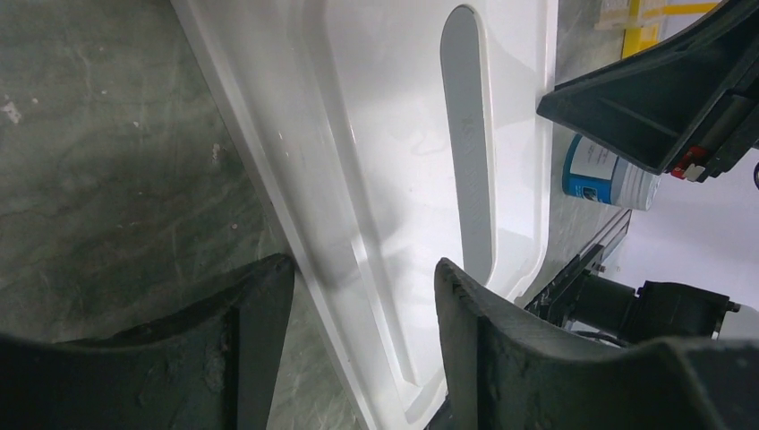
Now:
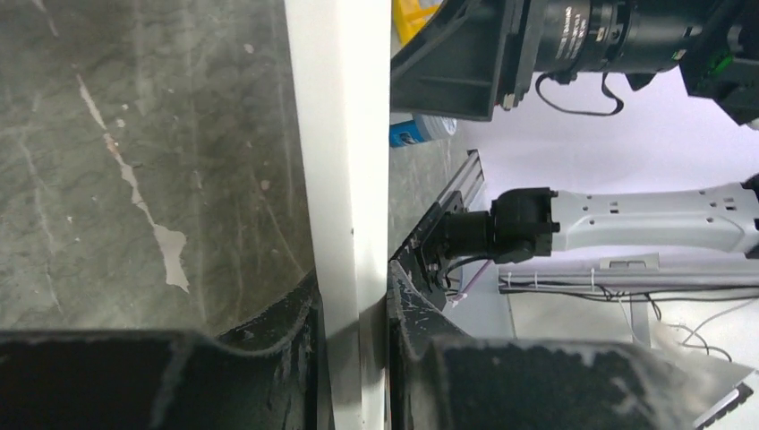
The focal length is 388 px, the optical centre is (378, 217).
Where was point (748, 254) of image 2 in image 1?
out of view
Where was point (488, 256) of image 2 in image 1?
[618, 341]
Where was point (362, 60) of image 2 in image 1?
moved
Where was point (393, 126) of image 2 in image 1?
[578, 176]
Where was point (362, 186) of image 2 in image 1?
moved
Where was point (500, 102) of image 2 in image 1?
moved
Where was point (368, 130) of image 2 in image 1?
moved
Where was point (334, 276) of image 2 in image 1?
moved
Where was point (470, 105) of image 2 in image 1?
moved
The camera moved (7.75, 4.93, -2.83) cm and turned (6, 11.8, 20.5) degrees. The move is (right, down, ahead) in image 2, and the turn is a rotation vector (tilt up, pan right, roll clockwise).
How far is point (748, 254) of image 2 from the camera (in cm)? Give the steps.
In image 1: out of view, so can't triangulate
Depth: about 39.5 cm
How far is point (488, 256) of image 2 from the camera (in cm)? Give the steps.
In image 1: (618, 341)
Lens distortion: small
Corrected for the turn = (618, 341) rotated by (-6, -11.8, -20.5) degrees = (556, 298)
Disparity in x = 556 - 488 = 68 px
Pixels from centre = 556 - 378 = 178 px
Depth = (focal length * move right - pixels from centre * move ahead) / disparity = (388 * 7.75 - 178 * (-2.83)) / 68 = (3007 - (-503.74)) / 68 = 3510.74 / 68 = 51.6 cm
